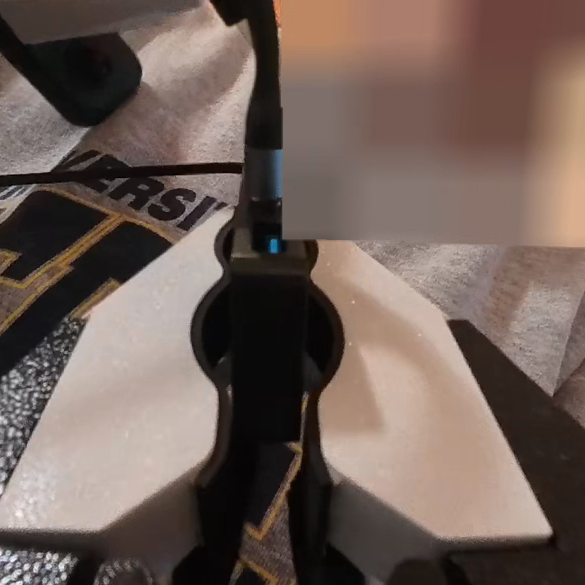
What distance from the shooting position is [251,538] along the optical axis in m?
0.192

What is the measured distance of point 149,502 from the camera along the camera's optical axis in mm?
67

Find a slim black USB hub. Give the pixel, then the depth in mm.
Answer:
(267, 329), 92 mm

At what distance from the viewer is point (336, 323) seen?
95mm

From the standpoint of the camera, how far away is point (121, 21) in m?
0.131

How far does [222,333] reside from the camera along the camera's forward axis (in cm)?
10.4

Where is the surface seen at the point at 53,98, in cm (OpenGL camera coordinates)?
(-11.1, 9.1, -25.2)

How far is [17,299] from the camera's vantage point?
0.687 ft

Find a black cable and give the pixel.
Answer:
[260,103]

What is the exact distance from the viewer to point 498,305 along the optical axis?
0.905ft

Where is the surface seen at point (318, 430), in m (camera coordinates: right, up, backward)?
(0.003, -0.018, -0.077)

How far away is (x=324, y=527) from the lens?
0.262 feet
